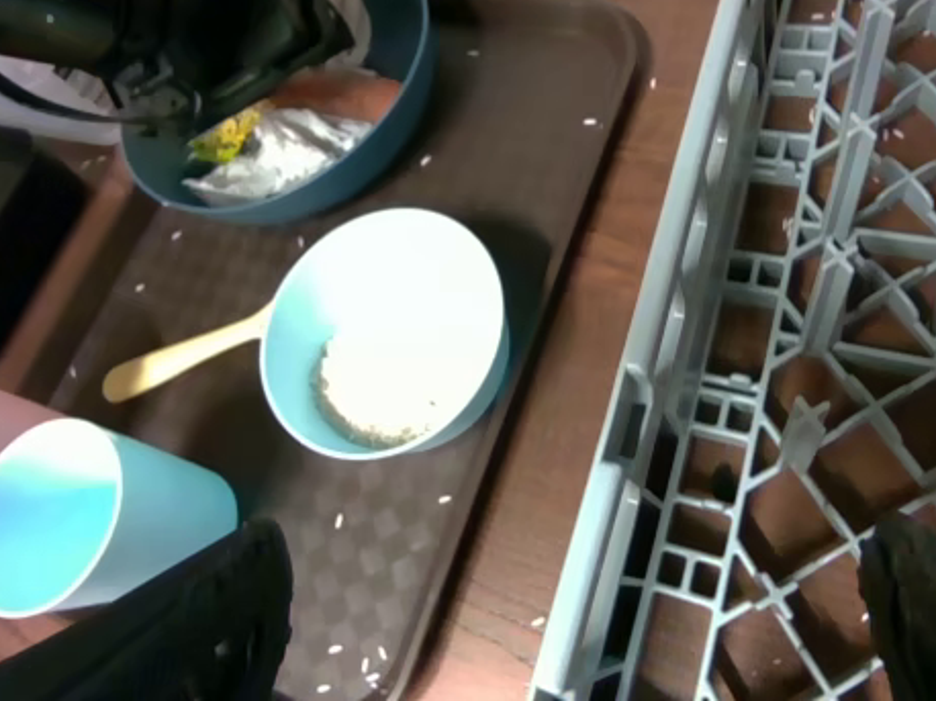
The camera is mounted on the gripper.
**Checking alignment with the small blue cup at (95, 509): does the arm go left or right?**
left

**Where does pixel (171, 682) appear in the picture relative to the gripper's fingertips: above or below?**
below

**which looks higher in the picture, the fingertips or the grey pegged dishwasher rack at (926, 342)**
the grey pegged dishwasher rack at (926, 342)

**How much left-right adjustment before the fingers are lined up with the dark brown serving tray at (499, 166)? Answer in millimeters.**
left 38 millimeters

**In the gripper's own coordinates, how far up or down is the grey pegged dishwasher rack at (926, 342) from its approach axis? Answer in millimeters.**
down 47 millimeters

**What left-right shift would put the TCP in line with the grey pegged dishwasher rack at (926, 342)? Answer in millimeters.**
right 150 millimeters

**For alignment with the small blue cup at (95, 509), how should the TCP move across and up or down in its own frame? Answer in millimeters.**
left 231 millimeters and down 142 millimeters

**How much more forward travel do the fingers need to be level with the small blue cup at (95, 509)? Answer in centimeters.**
approximately 18 centimeters

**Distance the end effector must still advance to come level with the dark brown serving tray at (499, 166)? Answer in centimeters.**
approximately 31 centimeters

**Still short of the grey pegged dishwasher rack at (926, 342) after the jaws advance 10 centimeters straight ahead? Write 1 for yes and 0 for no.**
1

